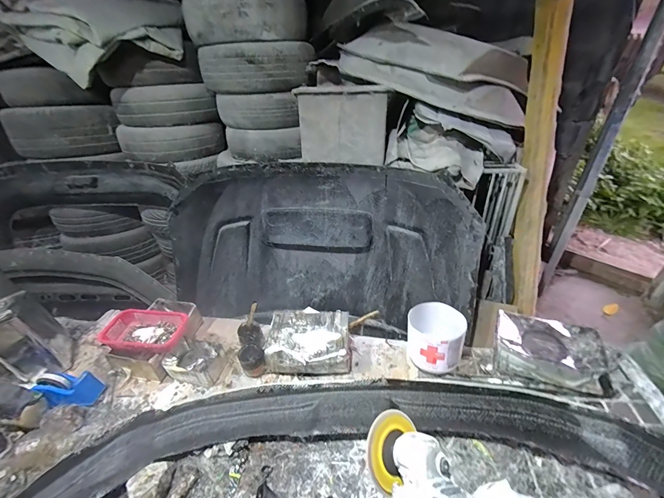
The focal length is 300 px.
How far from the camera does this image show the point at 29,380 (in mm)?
986

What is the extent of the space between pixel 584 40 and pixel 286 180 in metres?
1.95

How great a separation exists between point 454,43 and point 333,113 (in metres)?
0.61

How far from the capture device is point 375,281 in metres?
1.67

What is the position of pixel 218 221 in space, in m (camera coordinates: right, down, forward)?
(-0.667, -0.159, 1.737)

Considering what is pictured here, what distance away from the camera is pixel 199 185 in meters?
1.63

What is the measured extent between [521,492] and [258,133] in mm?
1790

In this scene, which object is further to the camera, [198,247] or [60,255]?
[60,255]

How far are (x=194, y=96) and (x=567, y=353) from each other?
210.0cm

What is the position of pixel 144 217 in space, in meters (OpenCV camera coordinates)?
(-1.487, -0.248, 2.338)

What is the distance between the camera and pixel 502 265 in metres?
1.60

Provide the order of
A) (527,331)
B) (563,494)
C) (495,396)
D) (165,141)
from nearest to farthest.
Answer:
(563,494) < (495,396) < (527,331) < (165,141)

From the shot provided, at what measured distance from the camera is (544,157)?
57.95 inches

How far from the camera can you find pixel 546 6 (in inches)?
54.59

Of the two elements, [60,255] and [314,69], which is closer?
[314,69]

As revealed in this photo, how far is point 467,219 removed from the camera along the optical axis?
138.9 cm

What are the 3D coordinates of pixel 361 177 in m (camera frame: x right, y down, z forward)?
(0.149, -0.359, 1.474)

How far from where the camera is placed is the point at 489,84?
138.3 centimetres

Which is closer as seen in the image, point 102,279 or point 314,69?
point 314,69

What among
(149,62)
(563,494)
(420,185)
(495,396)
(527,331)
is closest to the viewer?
(563,494)

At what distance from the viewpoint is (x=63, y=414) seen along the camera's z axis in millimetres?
837

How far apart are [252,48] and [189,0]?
31.2 centimetres

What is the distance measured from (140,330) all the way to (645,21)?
2915 mm
